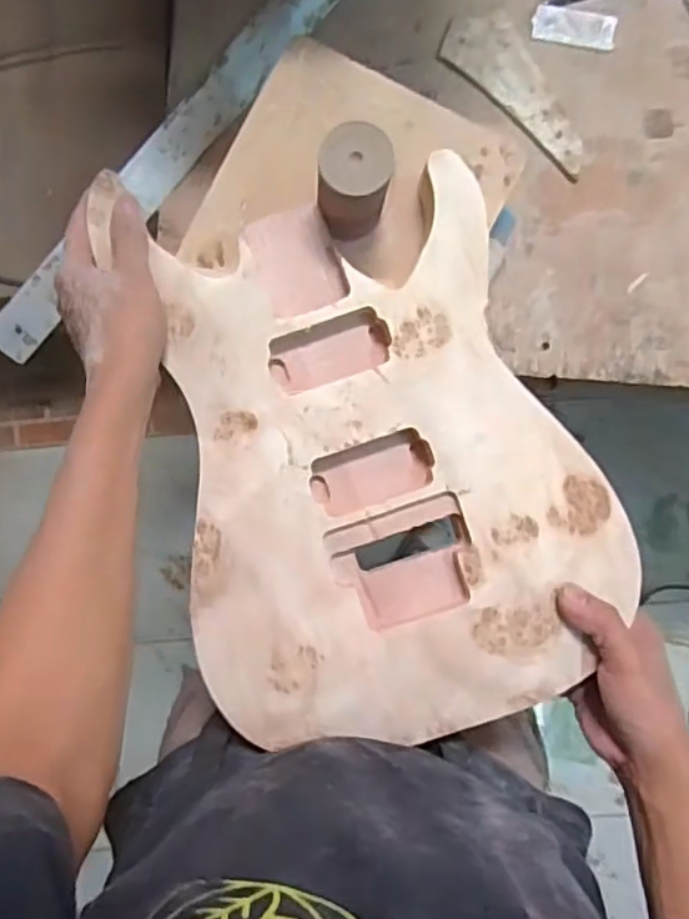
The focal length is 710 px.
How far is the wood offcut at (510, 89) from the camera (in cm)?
65.2
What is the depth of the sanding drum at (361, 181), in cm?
48.1
